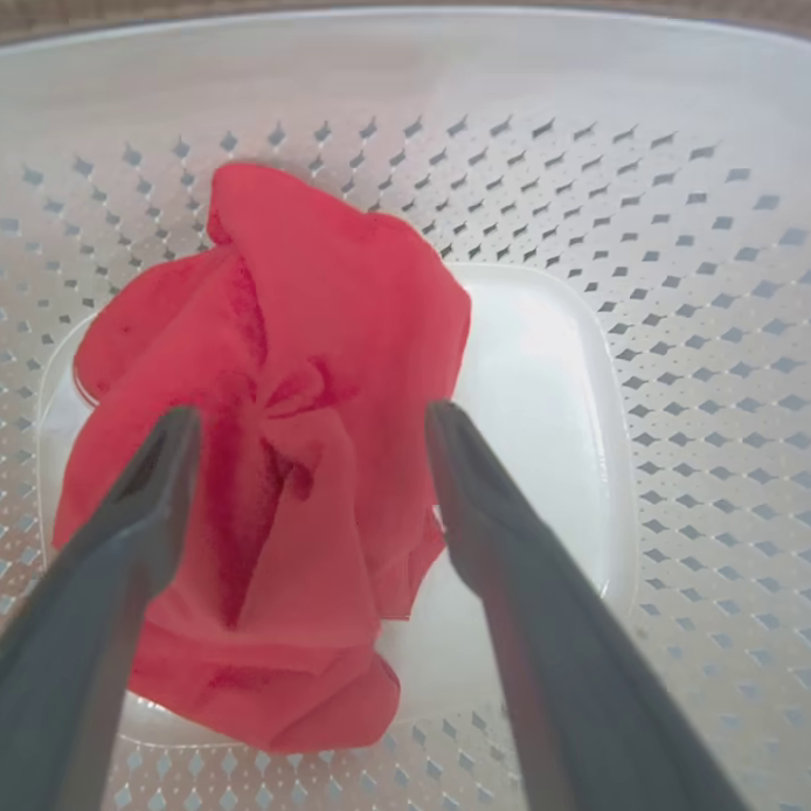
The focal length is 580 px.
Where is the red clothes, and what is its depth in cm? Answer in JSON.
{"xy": [272, 449], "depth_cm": 14.8}
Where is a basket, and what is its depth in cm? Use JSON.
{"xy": [753, 333], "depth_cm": 20.8}
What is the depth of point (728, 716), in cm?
19.9
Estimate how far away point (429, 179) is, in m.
0.198
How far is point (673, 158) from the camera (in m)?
0.181
